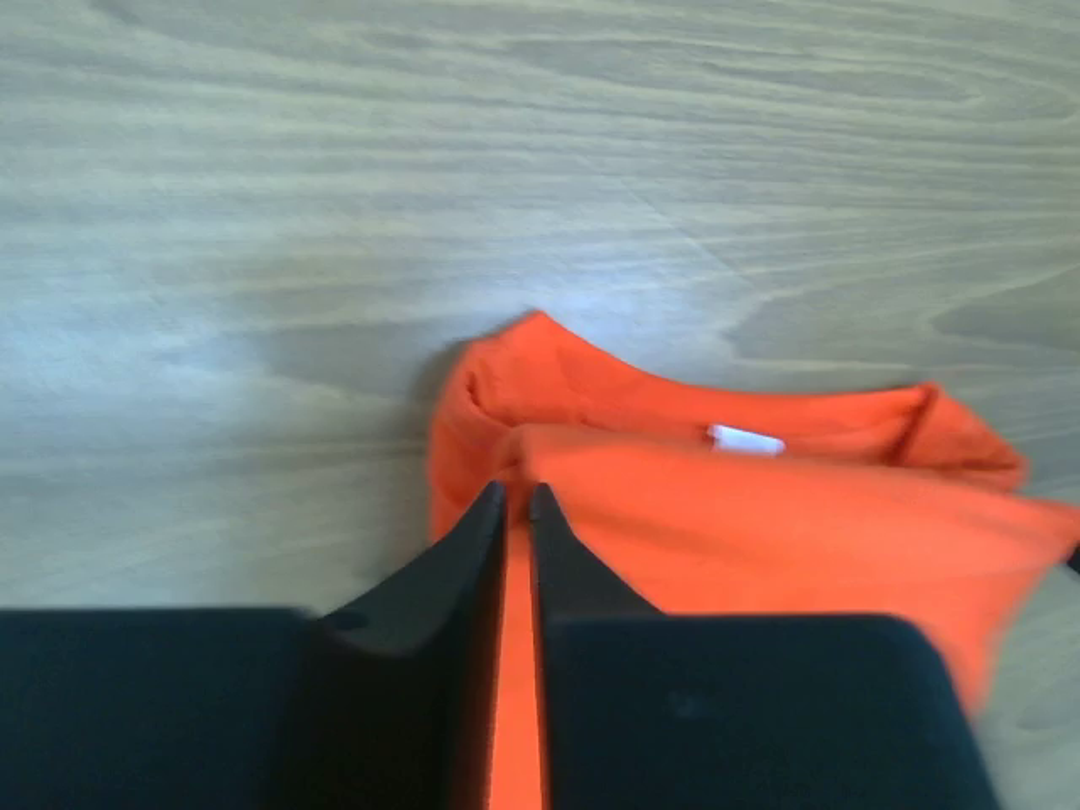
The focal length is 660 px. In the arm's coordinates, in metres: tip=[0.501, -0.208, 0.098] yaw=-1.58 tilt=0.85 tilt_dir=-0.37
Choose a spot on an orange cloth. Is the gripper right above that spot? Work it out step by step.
Orange cloth: pixel (886, 513)
Where the gripper would land: (454, 458)
Gap right in the picture ≈ 0.140 m
Gap up in the picture ≈ -0.024 m
Picture right, in the arm's axes = (cos(yaw), sin(yaw)) = (cos(-1.58), sin(-1.58)) = (-0.009, -1.000)
Picture up, in the arm's axes = (-sin(yaw), cos(yaw)) = (1.000, -0.009)
Move = gap right · picture right + gap up · picture up = 0.140 · (-0.009, -1.000) + (-0.024) · (1.000, -0.009) = (-0.025, -0.140) m
Target = tip + move = (0.501, -0.208) + (-0.025, -0.140) = (0.476, -0.348) m
Length of the move = √((-0.025)² + (-0.140)²) = 0.142 m
Lined up (within 0.02 m)? 0.142 ≥ 0.02, so no
